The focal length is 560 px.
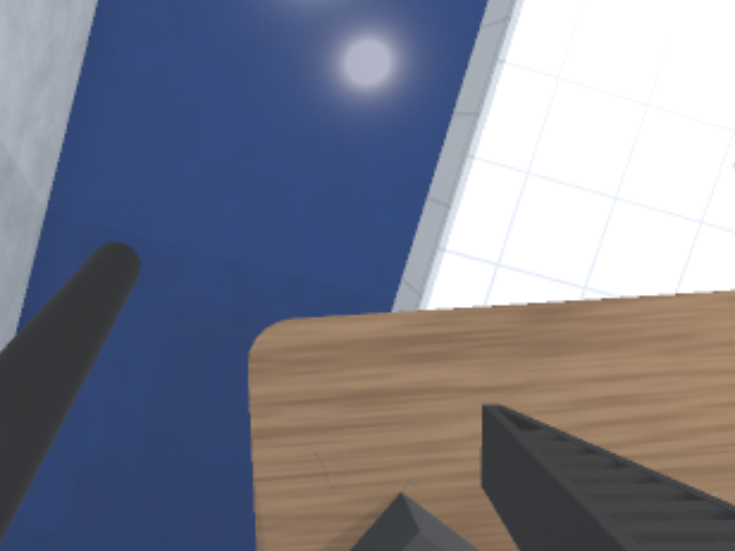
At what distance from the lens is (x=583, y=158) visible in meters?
0.230

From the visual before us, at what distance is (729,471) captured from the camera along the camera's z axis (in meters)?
0.285

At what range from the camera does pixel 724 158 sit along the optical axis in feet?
0.802

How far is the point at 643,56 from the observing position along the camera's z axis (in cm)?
22.4

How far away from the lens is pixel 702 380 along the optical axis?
270mm

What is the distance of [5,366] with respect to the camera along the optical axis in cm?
46.3

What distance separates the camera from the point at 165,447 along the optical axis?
1.052m

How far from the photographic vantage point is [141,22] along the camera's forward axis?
2.713 feet
